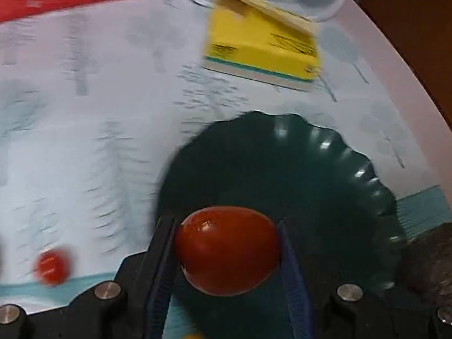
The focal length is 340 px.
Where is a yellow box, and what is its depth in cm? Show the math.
Position in the image: (261, 43)
Edges: (207, 28), (319, 53)
Apparent size = sqrt((319 - 207)**2 + (53 - 28)**2) = 115 px
Physical size ~ 13.0 cm
Depth = focal length * physical size / apparent size = 340 * 13.0 / 115 = 38.4 cm
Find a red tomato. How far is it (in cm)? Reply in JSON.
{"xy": [229, 250], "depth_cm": 10.3}
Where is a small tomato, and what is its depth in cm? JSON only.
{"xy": [52, 264], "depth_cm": 21.2}
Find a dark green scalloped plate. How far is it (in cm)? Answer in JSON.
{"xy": [307, 165], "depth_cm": 33.3}
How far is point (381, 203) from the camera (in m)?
0.31
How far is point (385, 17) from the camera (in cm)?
183.7
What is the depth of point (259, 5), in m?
0.34
